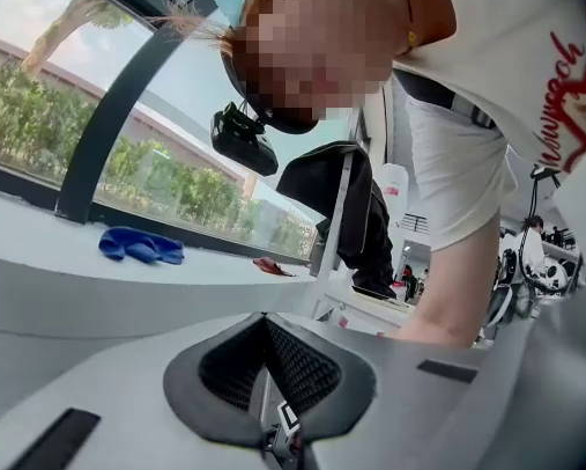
### Estimate the true distance between the blue cloth located at (x=139, y=243) and the spot at pixel (x=347, y=305). Give it in cm. Tell me briefly.
Somewhere around 48.0 cm.

### From this vantage point, how far off is the spot at pixel (x=182, y=97), in cm? Tell me briefly.
I'd estimate 41.1 cm.

### I want to know how far the spot at pixel (x=182, y=97) is from the spot at pixel (x=401, y=284). Give it in cm. Tell me briefly.
About 283.1 cm apart.

### What's the z-distance of the spot at pixel (x=126, y=196) from the camera, in cm? Tell me briefly.
Somewhere near 36.9 cm.

### How far into the scene is the blue cloth located at (x=139, y=243), counting from the camera, in cm? Tell me briefly.
Roughly 26.0 cm from the viewpoint.

### Could you figure out which of the spot at pixel (x=401, y=284) and the spot at pixel (x=156, y=277) is farther away? Tell me briefly.
The spot at pixel (x=401, y=284) is farther.

### What's the camera depth reading for the spot at pixel (x=347, y=305), in cm? Tell me briefly.
Maybe 41.3 cm.

